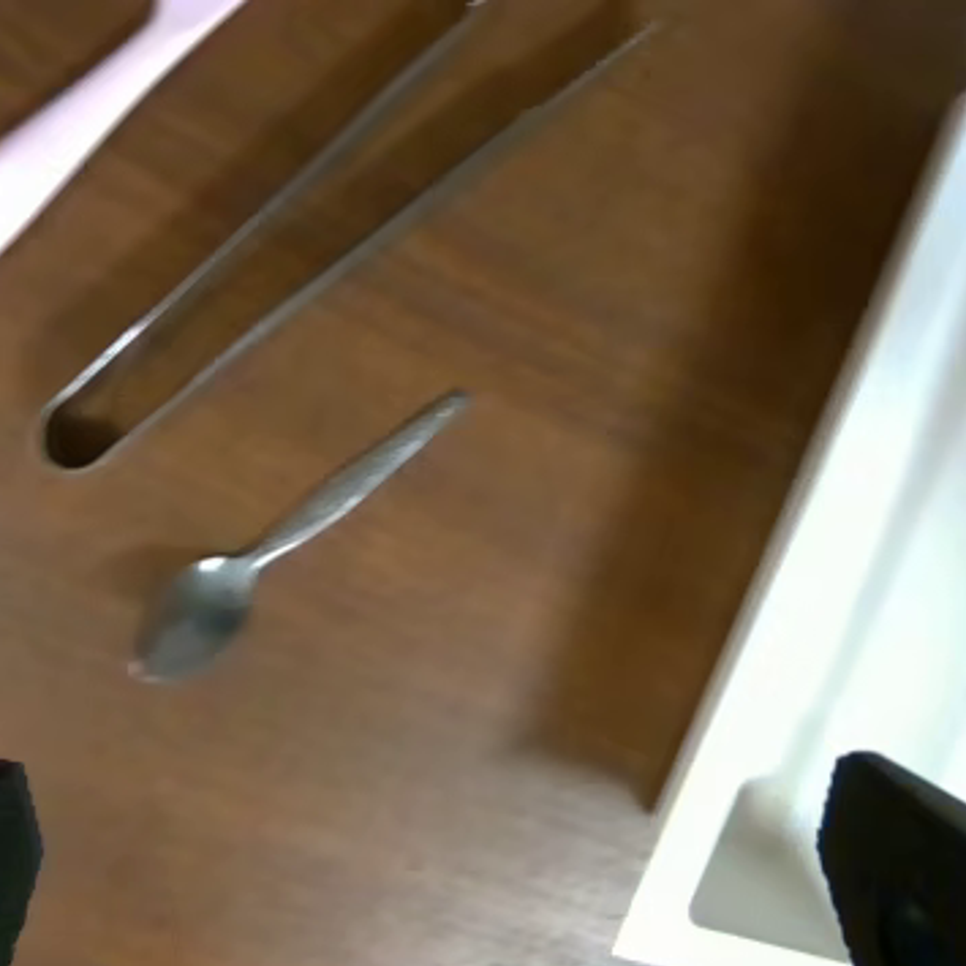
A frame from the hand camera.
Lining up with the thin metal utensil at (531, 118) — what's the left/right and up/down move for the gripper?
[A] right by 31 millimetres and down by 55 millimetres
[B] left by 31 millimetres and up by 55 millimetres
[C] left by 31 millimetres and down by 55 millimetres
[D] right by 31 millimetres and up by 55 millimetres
D
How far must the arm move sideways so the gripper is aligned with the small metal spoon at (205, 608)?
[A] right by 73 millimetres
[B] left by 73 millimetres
B
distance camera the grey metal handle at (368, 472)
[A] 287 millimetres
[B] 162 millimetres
A
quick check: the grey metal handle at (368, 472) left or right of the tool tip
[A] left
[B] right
A
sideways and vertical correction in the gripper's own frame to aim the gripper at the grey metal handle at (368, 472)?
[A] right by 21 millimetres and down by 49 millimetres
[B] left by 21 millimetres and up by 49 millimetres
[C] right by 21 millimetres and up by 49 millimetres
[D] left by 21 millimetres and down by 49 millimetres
D
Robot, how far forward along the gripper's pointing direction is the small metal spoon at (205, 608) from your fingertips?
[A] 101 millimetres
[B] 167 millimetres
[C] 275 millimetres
B
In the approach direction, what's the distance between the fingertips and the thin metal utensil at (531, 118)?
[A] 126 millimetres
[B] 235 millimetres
B
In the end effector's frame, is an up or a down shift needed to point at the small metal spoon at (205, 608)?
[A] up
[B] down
B
